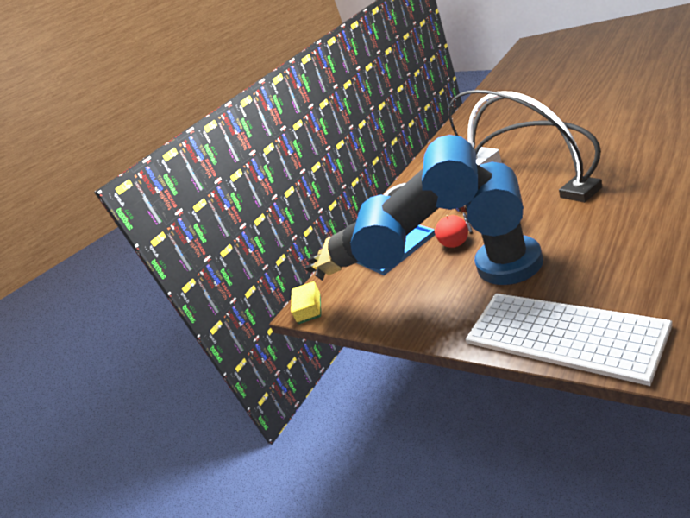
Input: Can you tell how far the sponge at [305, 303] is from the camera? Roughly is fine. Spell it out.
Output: four feet
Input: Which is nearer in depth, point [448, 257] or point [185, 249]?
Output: point [448, 257]
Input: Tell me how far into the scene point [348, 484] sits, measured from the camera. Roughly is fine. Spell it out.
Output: five feet
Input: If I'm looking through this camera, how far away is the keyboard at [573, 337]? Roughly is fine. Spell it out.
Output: three feet
